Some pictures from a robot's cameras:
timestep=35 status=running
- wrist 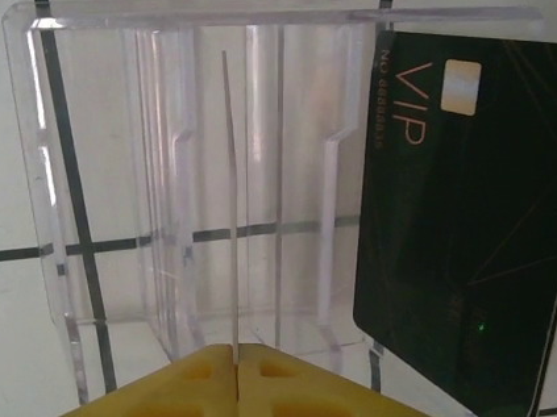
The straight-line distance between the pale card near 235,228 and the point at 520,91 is 0.095 meters.
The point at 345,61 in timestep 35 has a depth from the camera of 0.158 meters.
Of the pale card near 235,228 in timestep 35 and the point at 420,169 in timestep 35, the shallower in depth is the point at 420,169 in timestep 35.
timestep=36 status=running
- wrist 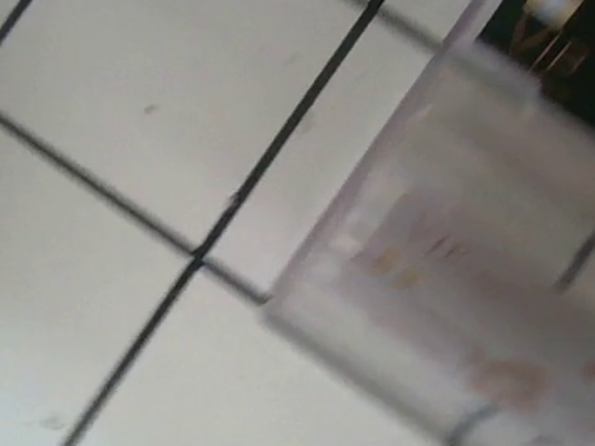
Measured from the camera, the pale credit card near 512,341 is 0.207 meters away.
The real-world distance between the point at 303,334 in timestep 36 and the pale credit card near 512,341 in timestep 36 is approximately 0.065 meters.
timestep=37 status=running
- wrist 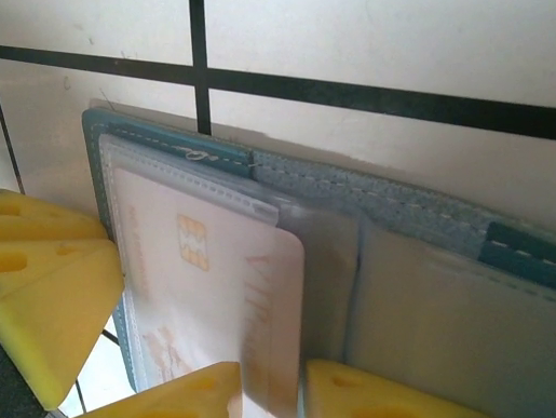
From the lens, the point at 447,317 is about 0.071 meters away.
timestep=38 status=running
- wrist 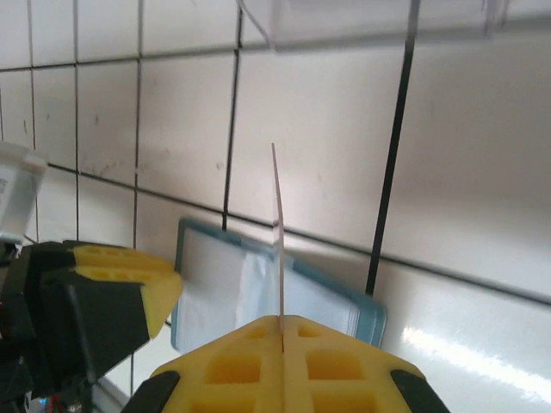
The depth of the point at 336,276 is 0.177 meters.
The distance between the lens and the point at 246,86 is 0.199 meters.
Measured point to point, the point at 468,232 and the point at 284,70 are 0.121 meters apart.
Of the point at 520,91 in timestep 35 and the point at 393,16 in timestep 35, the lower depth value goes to the point at 520,91 in timestep 35.
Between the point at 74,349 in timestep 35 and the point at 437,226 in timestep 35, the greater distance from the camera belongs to the point at 74,349 in timestep 35.
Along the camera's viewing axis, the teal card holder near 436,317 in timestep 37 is 0.071 meters out.
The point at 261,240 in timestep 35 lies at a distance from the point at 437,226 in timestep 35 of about 0.064 meters.
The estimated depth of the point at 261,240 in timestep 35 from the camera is 0.176 meters.
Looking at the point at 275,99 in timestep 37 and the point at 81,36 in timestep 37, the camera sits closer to the point at 275,99 in timestep 37.
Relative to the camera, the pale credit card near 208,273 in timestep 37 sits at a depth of 0.095 meters.
